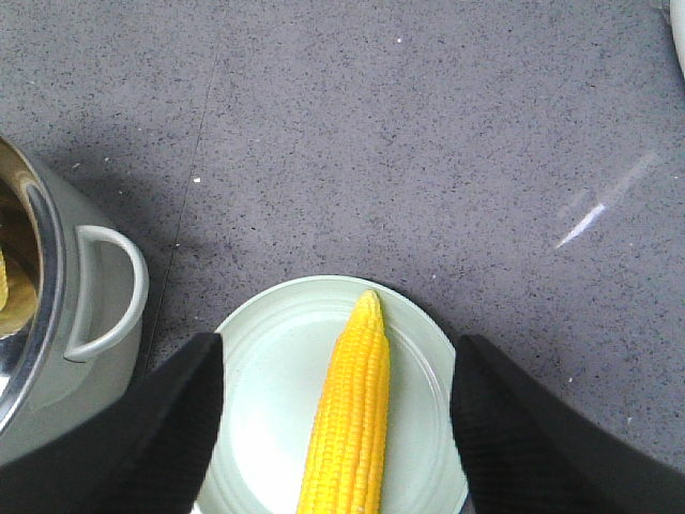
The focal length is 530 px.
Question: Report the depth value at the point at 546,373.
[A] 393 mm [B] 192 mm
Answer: [A] 393 mm

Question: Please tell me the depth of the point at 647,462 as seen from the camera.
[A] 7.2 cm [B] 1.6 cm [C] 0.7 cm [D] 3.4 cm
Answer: [A] 7.2 cm

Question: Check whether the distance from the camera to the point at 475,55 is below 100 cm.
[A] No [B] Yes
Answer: [B] Yes

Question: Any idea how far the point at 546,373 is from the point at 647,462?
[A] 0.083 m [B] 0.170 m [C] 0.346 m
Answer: [C] 0.346 m

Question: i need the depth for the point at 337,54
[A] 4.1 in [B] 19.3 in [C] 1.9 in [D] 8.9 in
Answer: [B] 19.3 in

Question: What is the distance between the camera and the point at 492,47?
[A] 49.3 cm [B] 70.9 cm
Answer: [A] 49.3 cm

